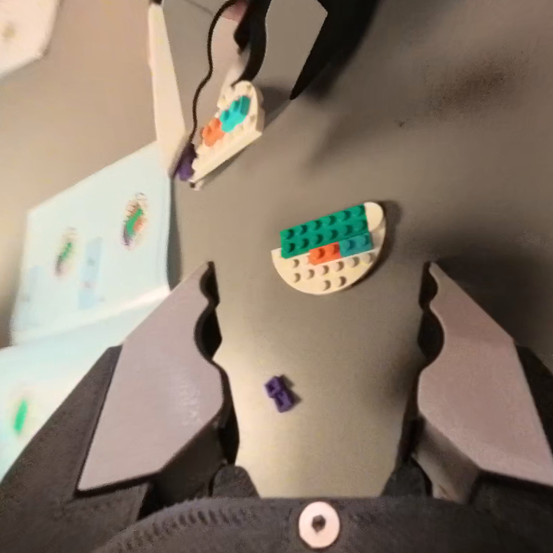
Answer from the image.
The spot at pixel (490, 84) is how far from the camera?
Somewhere near 14.9 cm.

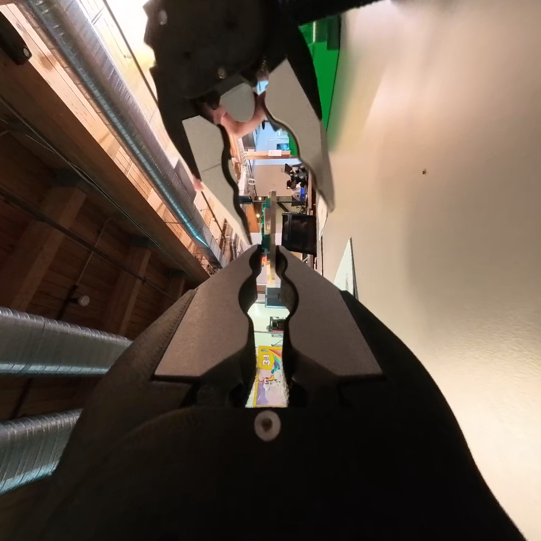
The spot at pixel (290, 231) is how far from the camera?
Somewhere near 239.6 cm.

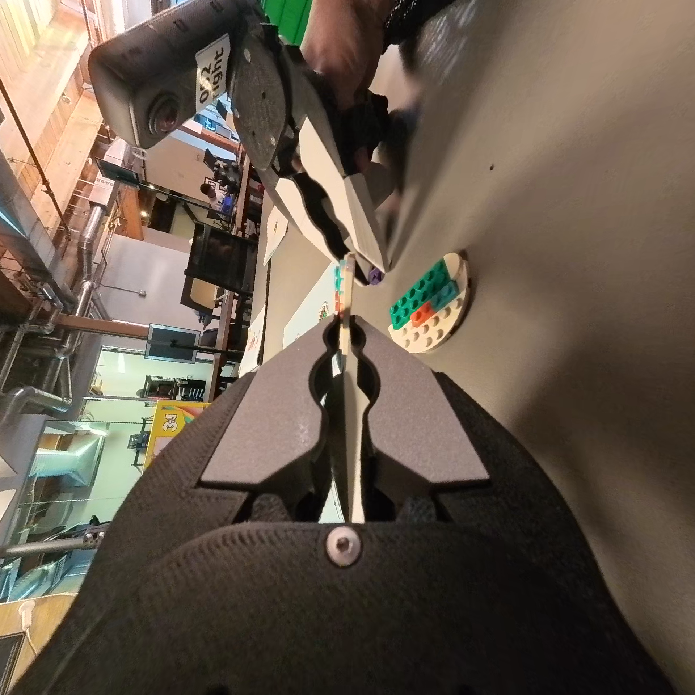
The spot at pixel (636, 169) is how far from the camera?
Somewhere near 9.2 cm.

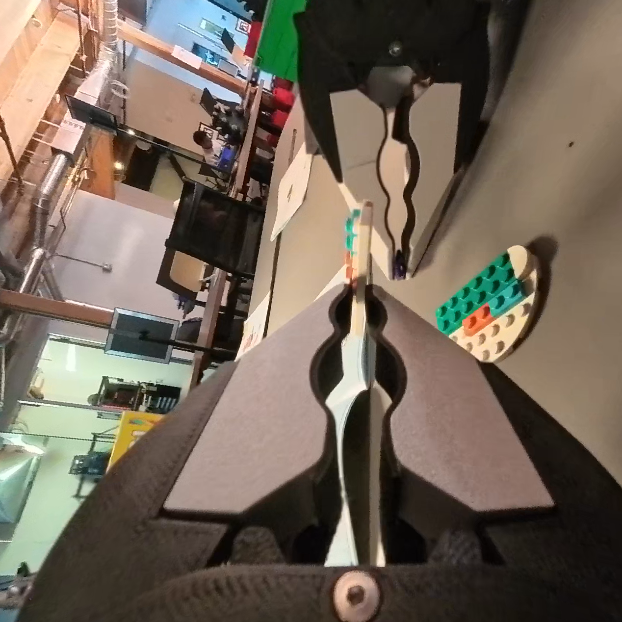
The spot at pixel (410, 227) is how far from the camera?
Somewhere near 21.4 cm.

